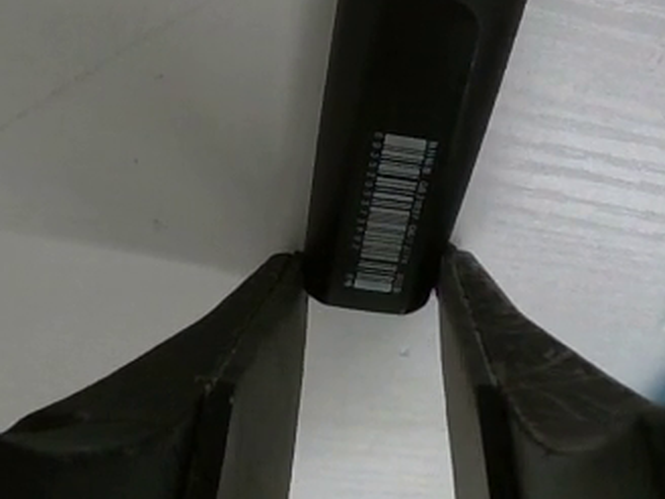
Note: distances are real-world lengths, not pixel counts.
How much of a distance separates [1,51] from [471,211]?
0.083 meters

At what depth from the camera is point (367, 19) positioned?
111 mm

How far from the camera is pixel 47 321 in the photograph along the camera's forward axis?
16.1 cm

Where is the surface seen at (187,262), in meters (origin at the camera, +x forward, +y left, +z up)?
(0.151, 0.027, -0.002)

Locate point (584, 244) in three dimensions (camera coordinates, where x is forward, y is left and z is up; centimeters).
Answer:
(14.7, -4.8, 0.1)

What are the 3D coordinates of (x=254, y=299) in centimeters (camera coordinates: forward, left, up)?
(11.7, 1.1, -0.7)

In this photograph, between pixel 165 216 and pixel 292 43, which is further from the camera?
pixel 165 216

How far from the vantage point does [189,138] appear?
13.6 cm

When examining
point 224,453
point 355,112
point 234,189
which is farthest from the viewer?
point 234,189

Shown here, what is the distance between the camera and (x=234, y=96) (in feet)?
0.429

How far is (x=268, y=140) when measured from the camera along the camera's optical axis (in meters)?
0.136

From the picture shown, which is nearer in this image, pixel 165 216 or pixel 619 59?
pixel 619 59

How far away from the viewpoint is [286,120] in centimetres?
13.3

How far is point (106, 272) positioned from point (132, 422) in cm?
8.4

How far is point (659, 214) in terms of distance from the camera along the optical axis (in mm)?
143

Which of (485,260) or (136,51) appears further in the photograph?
(485,260)

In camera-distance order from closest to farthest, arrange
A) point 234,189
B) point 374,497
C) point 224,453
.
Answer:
point 224,453, point 234,189, point 374,497

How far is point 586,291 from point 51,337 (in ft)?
0.347

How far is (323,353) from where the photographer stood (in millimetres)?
164

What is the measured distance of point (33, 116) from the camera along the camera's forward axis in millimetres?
134

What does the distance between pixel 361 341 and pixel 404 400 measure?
1.9cm

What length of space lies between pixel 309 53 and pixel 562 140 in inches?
1.82

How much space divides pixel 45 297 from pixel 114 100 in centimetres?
4.5
